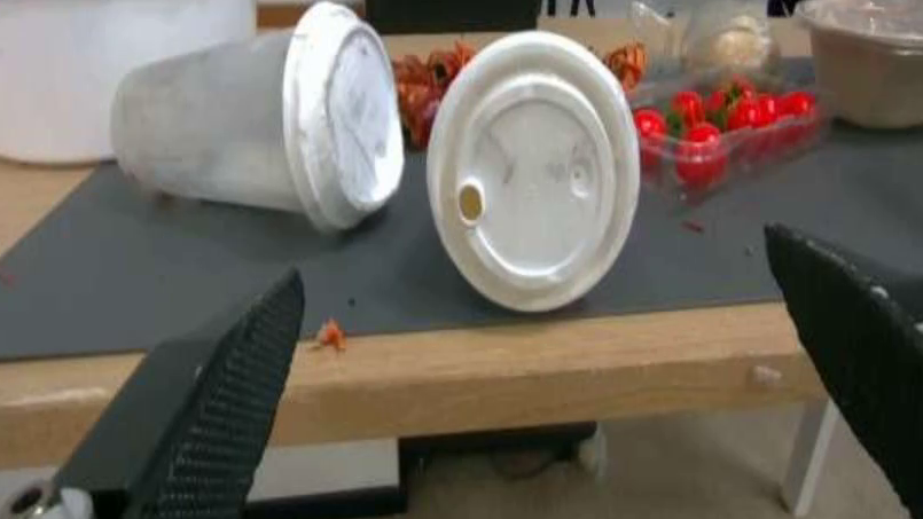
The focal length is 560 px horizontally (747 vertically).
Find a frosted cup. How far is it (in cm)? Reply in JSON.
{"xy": [273, 120], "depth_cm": 25.8}
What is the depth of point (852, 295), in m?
0.089
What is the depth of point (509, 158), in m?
0.224
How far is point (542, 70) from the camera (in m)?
0.223
